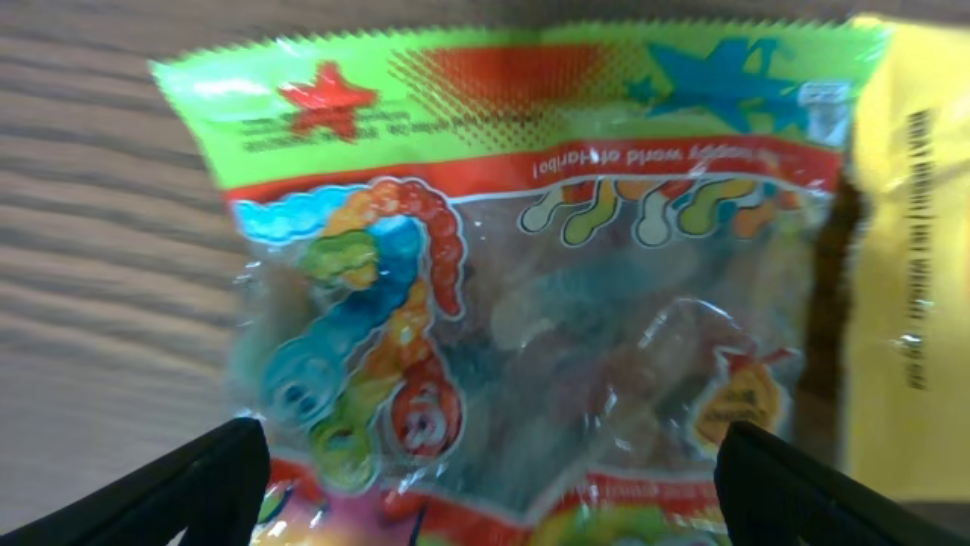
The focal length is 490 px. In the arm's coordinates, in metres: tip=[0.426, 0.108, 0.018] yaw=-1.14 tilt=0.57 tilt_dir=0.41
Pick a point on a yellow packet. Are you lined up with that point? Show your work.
Yellow packet: pixel (907, 349)
Where the gripper would land: (484, 437)
Gap right in the picture ≈ 0.092 m
Gap up in the picture ≈ 0.018 m
Picture right, in the arm's axes = (cos(yaw), sin(yaw)) = (cos(-1.14), sin(-1.14)) = (0.418, -0.909)
Picture up, in the arm's axes = (-sin(yaw), cos(yaw)) = (0.909, 0.418)
Move = gap right * picture right + gap up * picture up = 0.092 * (0.418, -0.909) + 0.018 * (0.909, 0.418) = (0.055, -0.076) m
New position = tip + move = (0.426, 0.108) + (0.055, -0.076) = (0.481, 0.032) m
Length of the move = sqrt(0.055^2 + (-0.076)^2) = 0.094 m
Lined up (within 0.02 m)? 0.094 >= 0.02, so no
